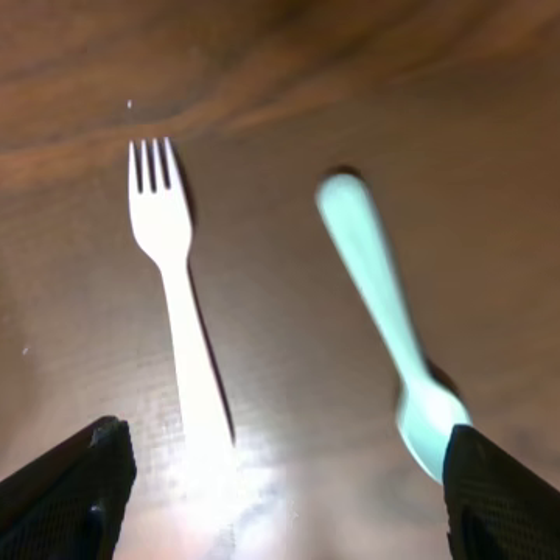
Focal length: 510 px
- How far forward must the end effector still travel before its fingertips draw level with the handle @ column 346, row 207?
- 14 centimeters
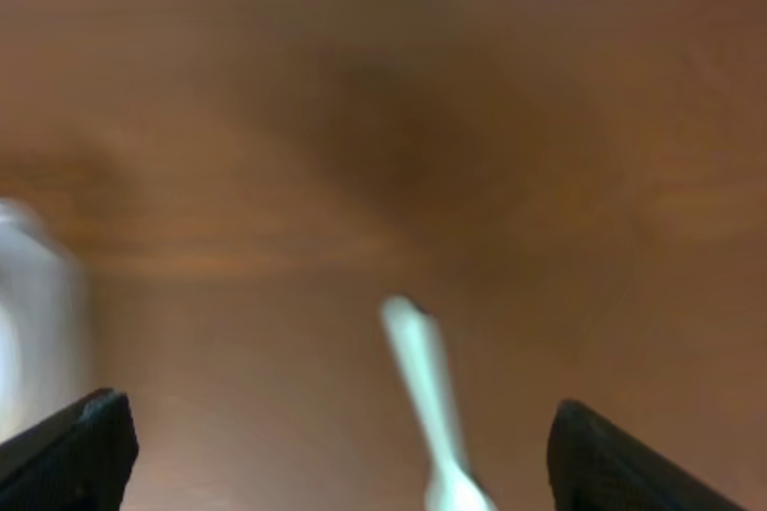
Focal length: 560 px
- How far forward must the end effector still travel before its fingertips draw level with the handle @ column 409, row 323?
- 23 centimeters
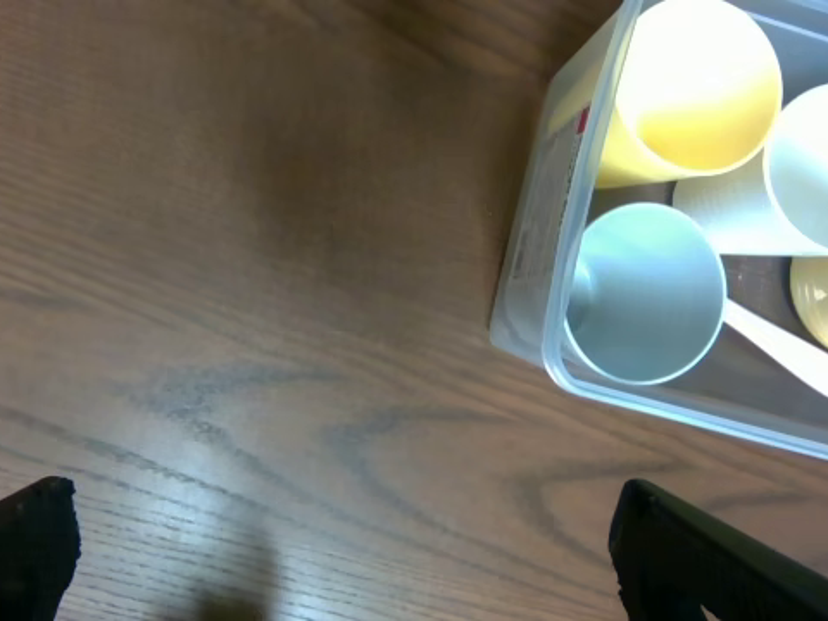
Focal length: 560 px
- How far forward must the end effector still travel before its fingertips draw level with the container @ column 737, row 397?
- 21 centimeters
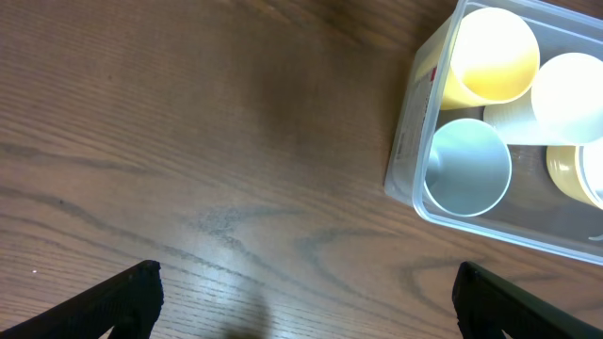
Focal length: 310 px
- How far forward must the end effector still travel before its fingertips draw level with the yellow cup @ column 495, row 61?
- 21 centimeters
